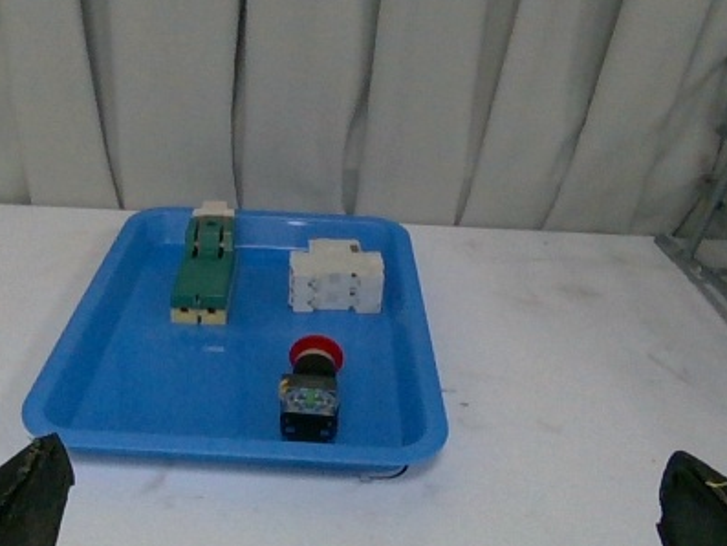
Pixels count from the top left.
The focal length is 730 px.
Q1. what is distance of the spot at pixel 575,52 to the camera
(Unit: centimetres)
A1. around 66.9 cm

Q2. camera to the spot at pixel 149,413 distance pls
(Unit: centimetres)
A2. around 48.1 cm

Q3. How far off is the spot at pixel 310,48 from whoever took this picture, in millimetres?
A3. around 641 mm

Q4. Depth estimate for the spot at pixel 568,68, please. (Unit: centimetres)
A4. around 67.6 cm

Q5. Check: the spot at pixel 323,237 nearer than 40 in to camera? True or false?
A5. true

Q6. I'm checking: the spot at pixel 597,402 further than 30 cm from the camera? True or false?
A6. true

